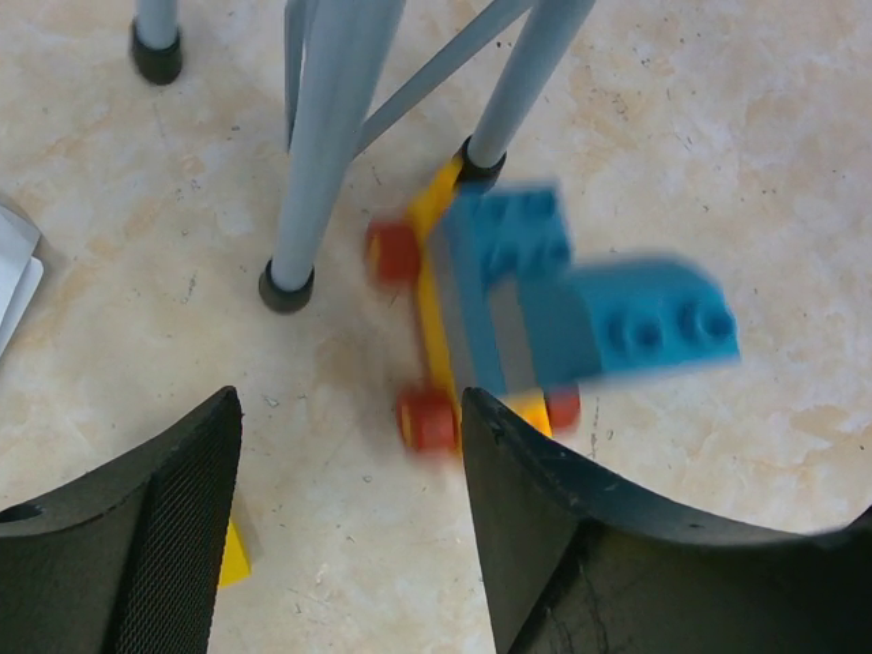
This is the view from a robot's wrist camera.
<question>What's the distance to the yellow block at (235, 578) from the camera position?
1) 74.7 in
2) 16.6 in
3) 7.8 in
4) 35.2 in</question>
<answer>3) 7.8 in</answer>
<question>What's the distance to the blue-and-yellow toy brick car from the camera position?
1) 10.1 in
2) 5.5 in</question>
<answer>2) 5.5 in</answer>
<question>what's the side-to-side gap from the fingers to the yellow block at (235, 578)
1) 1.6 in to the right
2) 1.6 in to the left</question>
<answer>2) 1.6 in to the left</answer>
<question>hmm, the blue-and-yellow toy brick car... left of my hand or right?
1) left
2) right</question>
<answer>2) right</answer>
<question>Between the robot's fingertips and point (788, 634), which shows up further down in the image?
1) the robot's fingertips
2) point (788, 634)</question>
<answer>2) point (788, 634)</answer>
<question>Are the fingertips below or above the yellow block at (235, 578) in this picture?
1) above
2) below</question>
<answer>1) above</answer>
